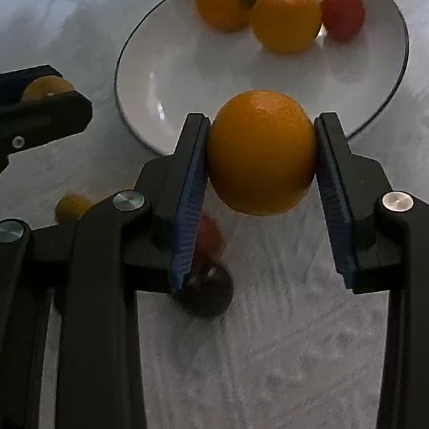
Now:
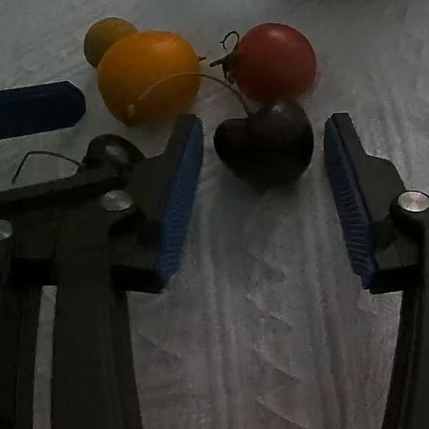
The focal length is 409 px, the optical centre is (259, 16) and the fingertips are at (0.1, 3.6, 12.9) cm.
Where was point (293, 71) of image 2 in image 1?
[207, 243]
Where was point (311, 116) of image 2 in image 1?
[228, 269]
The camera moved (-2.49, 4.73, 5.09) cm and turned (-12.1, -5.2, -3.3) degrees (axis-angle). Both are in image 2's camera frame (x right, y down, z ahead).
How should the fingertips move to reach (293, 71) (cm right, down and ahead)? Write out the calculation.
Match in image 1: (207, 243)
Lens distortion: too large to triangulate
Depth by eye ≈ 12.6 cm
Right of the camera = (x - centre x) * depth / focal length = (293 - 259) * 12.6 / 409 = 1.0 cm
Down from the camera = (y - centre y) * depth / focal length = (71 - 16) * 12.6 / 409 = 1.7 cm
From the fingertips = (right, down, depth) - fingertips = (1.0, 1.7, 12.6) - (0.1, 3.6, 12.9) = (0.9, -1.9, -0.3) cm
Between the fingers? no
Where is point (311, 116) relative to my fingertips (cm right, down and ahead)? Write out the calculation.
Match in image 1: (228, 269)
Lens distortion: too large to triangulate
Depth by eye ≈ 13.3 cm
Right of the camera = (x - centre x) * depth / focal length = (311 - 259) * 13.3 / 409 = 1.7 cm
Down from the camera = (y - centre y) * depth / focal length = (116 - 16) * 13.3 / 409 = 3.3 cm
From the fingertips = (right, down, depth) - fingertips = (1.7, 3.3, 13.3) - (0.1, 3.6, 12.9) = (1.6, -0.3, 0.4) cm
Between the fingers? yes
